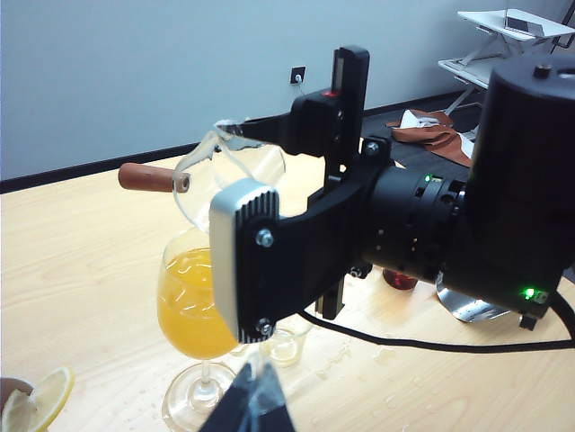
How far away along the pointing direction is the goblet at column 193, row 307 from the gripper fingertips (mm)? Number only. 154
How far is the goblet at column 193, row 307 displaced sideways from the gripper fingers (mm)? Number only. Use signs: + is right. -63
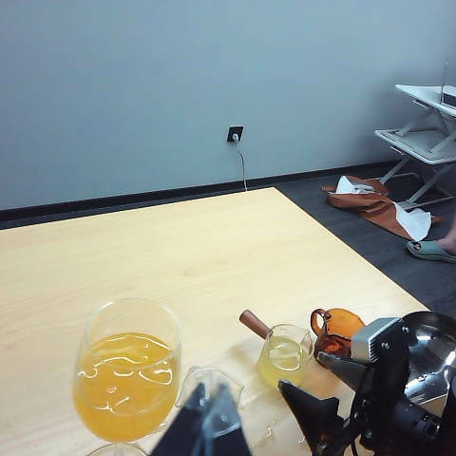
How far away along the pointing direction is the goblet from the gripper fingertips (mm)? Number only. 139
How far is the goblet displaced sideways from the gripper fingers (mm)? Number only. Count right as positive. -75
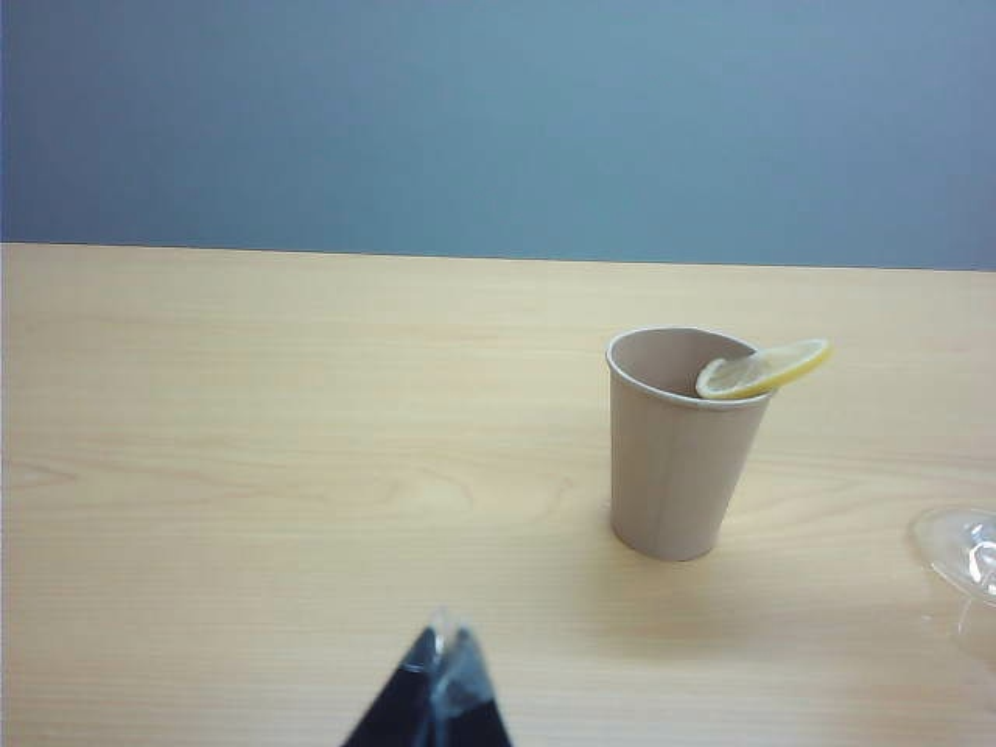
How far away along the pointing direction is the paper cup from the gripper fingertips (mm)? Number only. 181
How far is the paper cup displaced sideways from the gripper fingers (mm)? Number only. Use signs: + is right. 79
